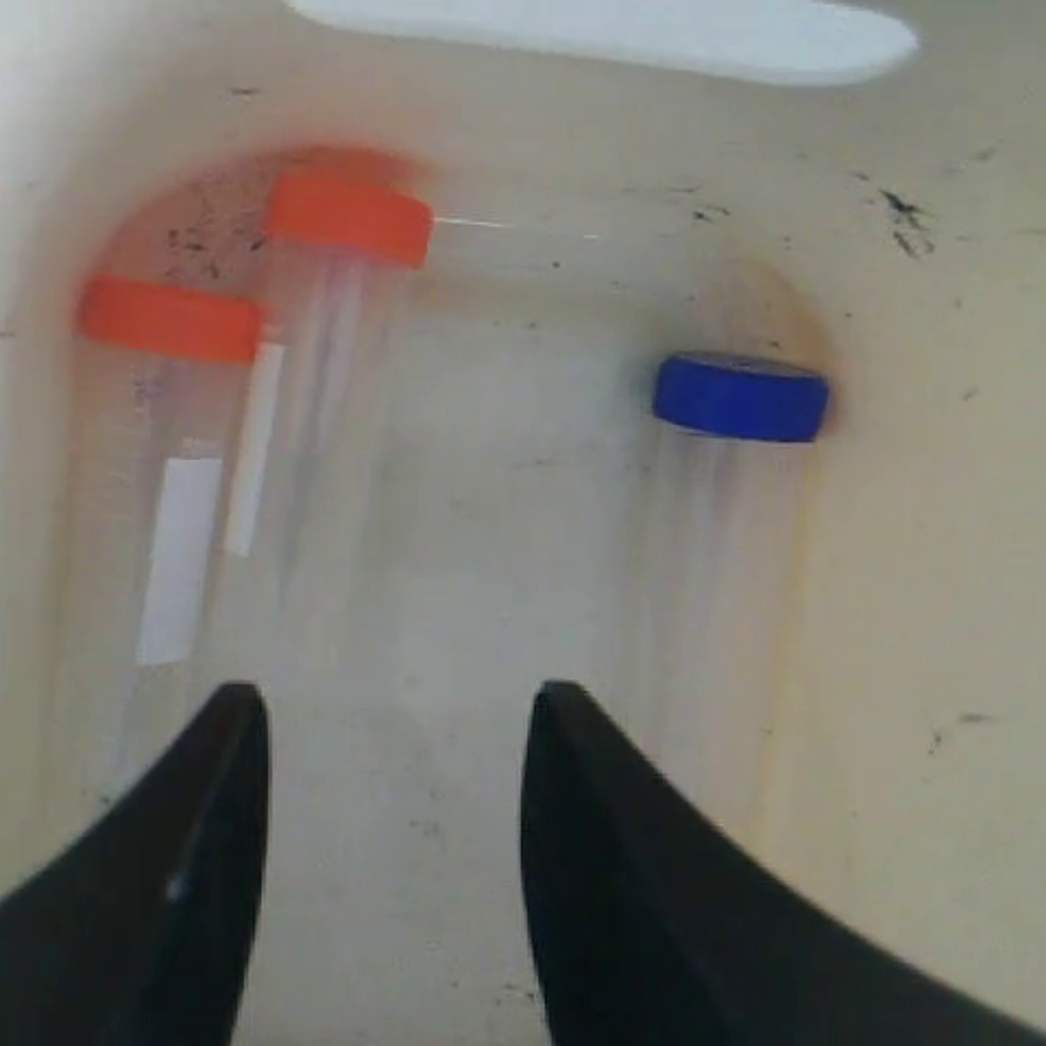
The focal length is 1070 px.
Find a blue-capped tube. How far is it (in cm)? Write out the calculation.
Location: (744, 395)
Edge pixels: (643, 580), (785, 604)
Size in pixels = √((785 - 643)² + (604 - 580)²) = 144 px
Real size ≈ 3.2 cm
Depth = focal length · real size / size in pixels = 1070 · 3.2 / 144 = 23.8 cm
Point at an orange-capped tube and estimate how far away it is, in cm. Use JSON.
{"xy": [168, 314], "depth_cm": 21.4}
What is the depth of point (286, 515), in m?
0.24
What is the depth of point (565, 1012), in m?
0.10
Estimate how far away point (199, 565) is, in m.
0.24
